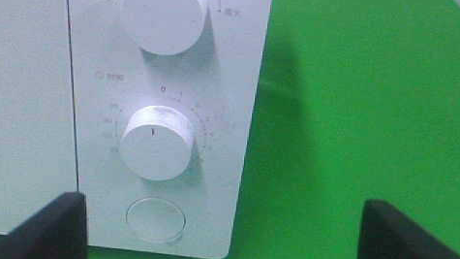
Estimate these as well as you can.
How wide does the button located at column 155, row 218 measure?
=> Maybe 3.5 centimetres.
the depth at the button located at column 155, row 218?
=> Looks like 28.5 centimetres.
